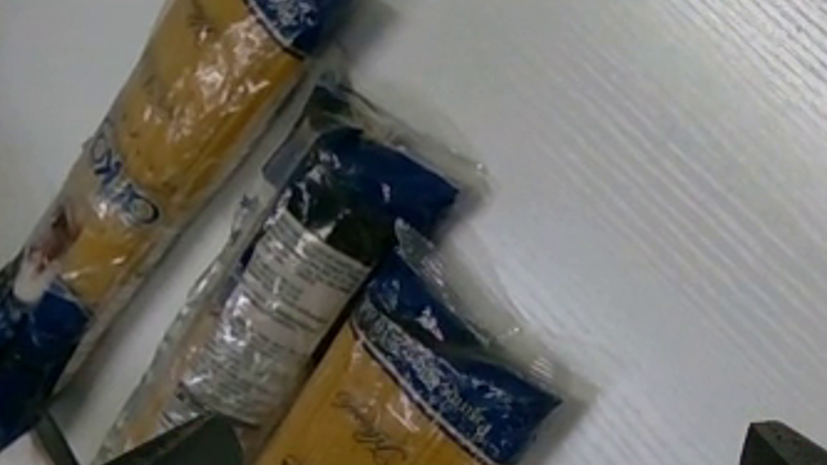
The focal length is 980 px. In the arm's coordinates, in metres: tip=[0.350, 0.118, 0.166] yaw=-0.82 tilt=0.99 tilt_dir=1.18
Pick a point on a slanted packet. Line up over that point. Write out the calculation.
Slanted packet: pixel (262, 1)
Going straight down, the gripper lands at: (795, 381)
Offset right in the picture ≈ -0.186 m
Offset up in the picture ≈ 0.131 m
Picture right, in the arm's axes = (cos(yaw), sin(yaw)) = (cos(-0.82), sin(-0.82)) = (0.682, -0.731)
Picture up, in the arm's axes = (-sin(yaw), cos(yaw)) = (0.731, 0.682)
Move = offset right × picture right + offset up × picture up = -0.186 × (0.682, -0.731) + 0.131 × (0.731, 0.682) = (-0.031, 0.225) m
New position = tip + move = (0.350, 0.118) + (-0.031, 0.225) = (0.319, 0.343) m
Distance to move = √((-0.031)² + 0.225²) = 0.227 m
Lined up already (within 0.02 m)? 0.227 ≥ 0.02, so no
